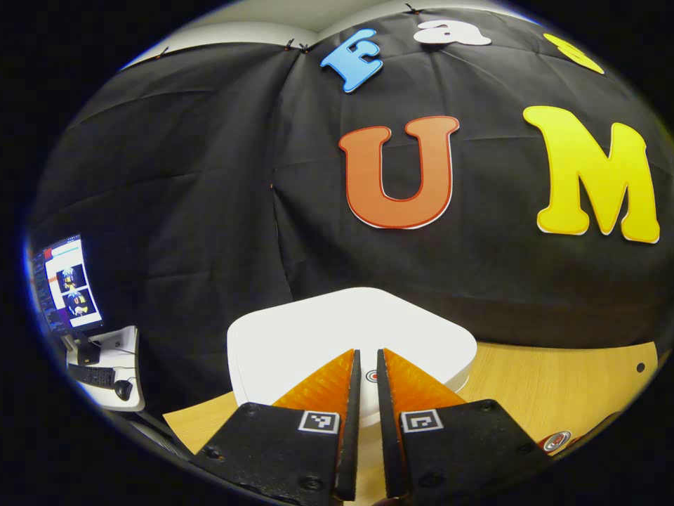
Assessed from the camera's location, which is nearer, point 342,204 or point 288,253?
point 342,204

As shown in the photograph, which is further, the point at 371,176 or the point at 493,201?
the point at 371,176

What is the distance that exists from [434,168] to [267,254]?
555 millimetres

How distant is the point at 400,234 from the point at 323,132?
0.398 metres

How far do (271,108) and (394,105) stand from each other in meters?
0.436

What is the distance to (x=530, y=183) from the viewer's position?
0.894 ft

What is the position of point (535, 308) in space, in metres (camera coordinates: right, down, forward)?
(0.402, 0.131, 0.314)

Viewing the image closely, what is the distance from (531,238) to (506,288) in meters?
0.127

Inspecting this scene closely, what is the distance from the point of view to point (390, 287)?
537 millimetres

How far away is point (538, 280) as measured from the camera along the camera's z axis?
0.297 m

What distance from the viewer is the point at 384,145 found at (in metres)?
0.463

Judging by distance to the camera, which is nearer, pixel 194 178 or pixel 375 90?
pixel 375 90

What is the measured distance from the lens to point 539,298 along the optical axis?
302mm

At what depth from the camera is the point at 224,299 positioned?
2.147 ft

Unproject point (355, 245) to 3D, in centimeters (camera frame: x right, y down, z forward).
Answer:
(4.7, -2.1, 57.0)

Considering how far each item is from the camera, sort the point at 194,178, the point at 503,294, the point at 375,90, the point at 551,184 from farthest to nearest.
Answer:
the point at 194,178, the point at 375,90, the point at 503,294, the point at 551,184

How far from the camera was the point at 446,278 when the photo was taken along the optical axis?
435 millimetres

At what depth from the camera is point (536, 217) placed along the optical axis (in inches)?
11.00

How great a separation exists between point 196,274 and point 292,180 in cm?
44.3

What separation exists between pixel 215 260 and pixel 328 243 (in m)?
0.364

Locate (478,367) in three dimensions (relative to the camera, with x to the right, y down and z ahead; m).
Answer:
(0.302, 0.292, 0.362)

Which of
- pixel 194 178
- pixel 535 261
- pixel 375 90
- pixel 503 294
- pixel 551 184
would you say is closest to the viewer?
pixel 551 184

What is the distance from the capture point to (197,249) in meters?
0.601
